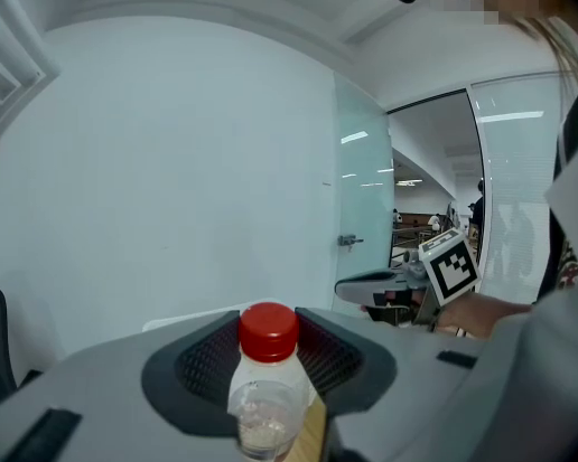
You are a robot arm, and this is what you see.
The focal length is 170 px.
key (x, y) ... No key in view.
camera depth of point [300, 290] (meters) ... 1.22
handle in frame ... Yes.
